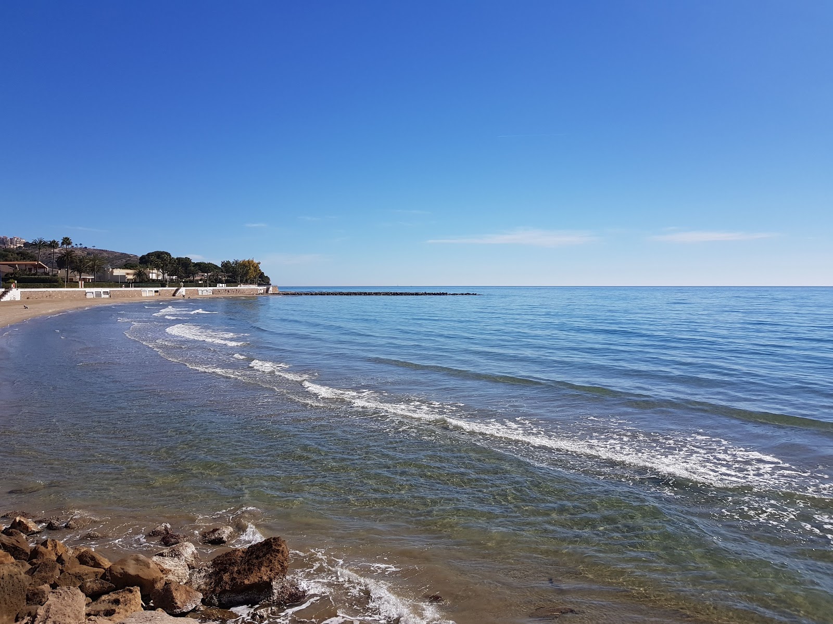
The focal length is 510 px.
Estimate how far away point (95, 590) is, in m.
5.070
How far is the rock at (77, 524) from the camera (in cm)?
724.0
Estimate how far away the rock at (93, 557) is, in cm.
563.3
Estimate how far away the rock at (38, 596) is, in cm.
475.0
